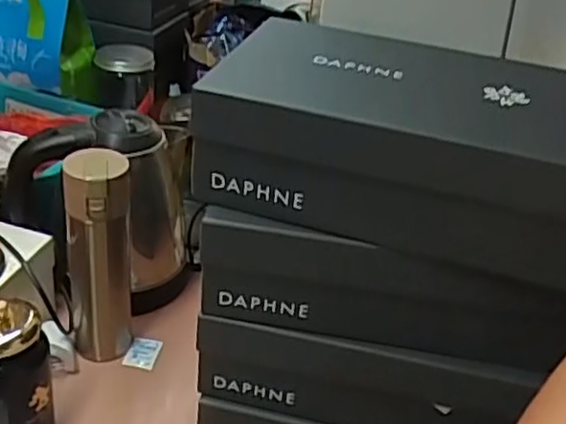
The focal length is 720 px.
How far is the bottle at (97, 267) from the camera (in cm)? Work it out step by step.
Edge pixels: (95, 148), (103, 362)
Physical size ~ 23.1 cm
Apparent size = sqrt((103 - 95)**2 + (362 - 148)**2) = 214 px
Depth = focal length * physical size / apparent size = 720 * 23.1 / 214 = 77.7 cm
